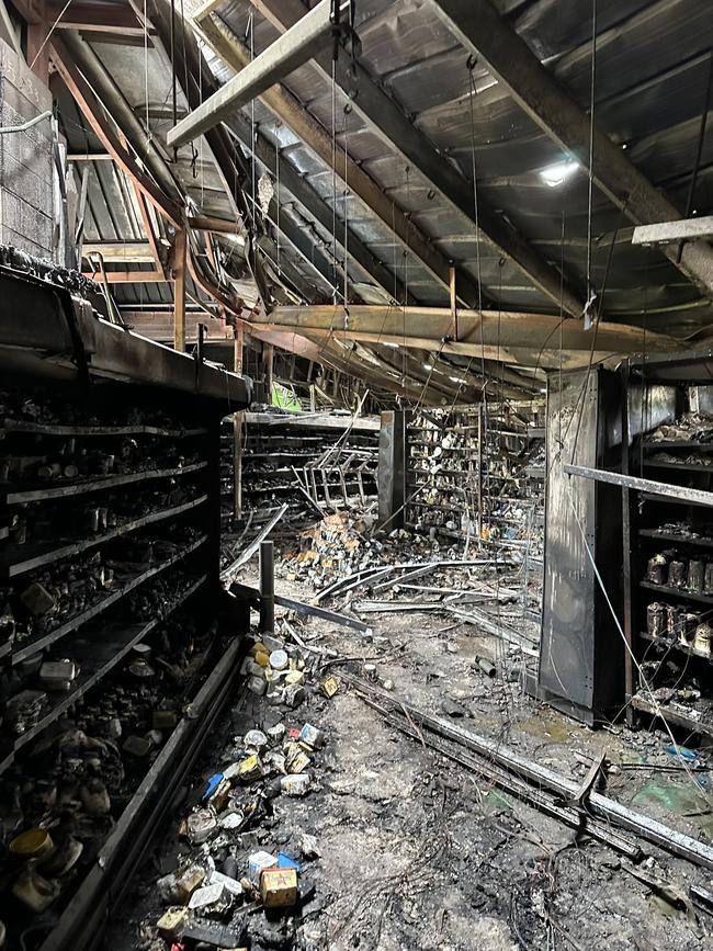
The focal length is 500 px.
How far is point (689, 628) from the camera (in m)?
3.15
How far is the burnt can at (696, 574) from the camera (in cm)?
312.0
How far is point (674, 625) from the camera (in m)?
3.22
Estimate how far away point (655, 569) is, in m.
3.30
